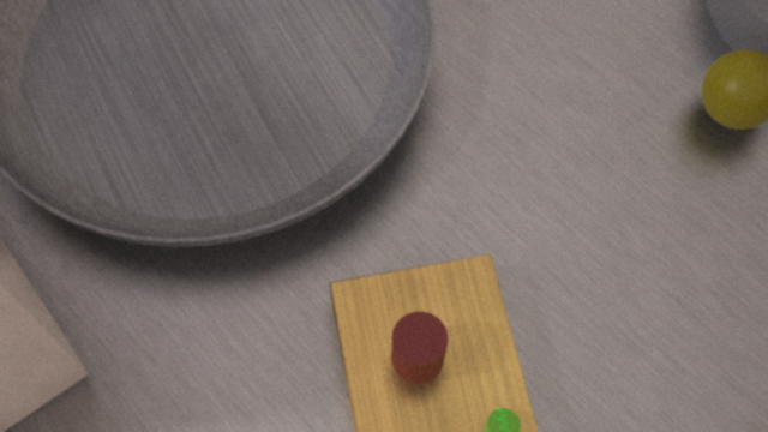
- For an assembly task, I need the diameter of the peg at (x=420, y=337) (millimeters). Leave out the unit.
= 17
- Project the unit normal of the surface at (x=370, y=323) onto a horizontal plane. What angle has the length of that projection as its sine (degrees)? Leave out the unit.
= 0
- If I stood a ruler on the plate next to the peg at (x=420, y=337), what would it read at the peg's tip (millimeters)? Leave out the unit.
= 20
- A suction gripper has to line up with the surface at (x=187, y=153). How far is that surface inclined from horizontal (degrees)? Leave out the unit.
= 0
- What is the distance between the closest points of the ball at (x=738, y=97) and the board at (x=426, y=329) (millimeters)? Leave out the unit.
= 105
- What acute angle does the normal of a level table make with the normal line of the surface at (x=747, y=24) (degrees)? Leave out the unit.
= 90
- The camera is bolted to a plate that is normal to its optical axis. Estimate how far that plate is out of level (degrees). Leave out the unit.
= 26
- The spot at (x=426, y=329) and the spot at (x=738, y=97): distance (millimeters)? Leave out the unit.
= 148
